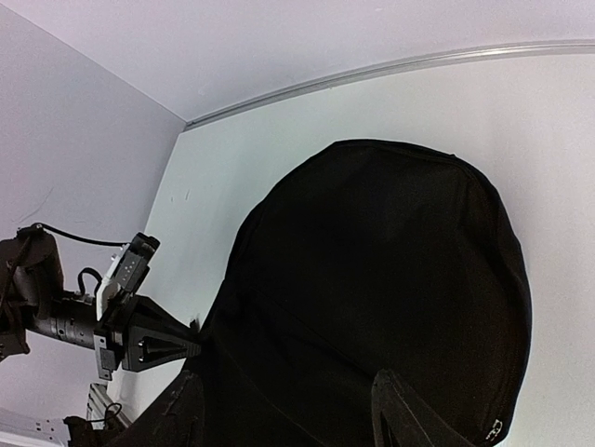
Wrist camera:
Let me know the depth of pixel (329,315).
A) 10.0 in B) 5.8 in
A)
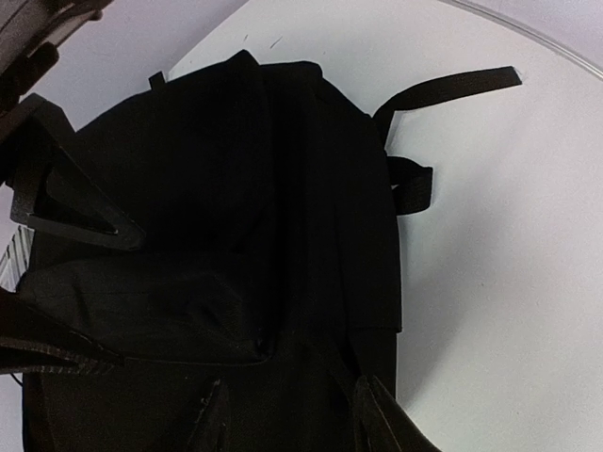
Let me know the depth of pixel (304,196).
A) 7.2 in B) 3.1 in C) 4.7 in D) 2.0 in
A)
